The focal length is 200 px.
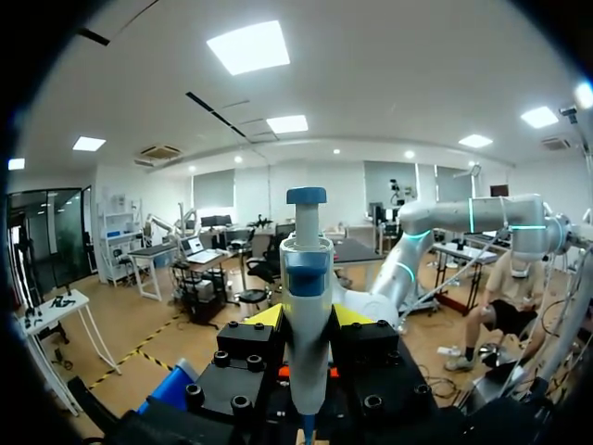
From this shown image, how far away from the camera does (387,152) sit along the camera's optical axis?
4.13 metres

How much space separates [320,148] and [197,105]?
111.31 inches

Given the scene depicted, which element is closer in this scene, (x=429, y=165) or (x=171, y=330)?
(x=171, y=330)

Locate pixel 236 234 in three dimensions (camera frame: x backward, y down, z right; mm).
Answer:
(-5056, 62, -1862)

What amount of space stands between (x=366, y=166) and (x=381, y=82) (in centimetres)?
372.1

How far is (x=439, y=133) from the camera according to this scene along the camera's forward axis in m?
2.70

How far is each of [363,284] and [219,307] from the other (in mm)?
2245

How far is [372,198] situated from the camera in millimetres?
5283

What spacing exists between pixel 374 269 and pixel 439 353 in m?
2.59

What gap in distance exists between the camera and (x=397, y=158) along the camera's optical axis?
183.57 inches

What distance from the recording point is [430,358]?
3.888 ft

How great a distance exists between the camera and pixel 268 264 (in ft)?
7.89

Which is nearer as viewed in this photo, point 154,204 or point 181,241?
point 181,241

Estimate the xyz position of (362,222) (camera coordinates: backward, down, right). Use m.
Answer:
(-5.385, -0.248, 1.590)

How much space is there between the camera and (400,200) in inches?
85.36

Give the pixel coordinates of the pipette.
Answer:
[306, 277]

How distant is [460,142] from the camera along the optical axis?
283.8 cm

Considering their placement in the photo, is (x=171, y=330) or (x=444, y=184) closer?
(x=171, y=330)
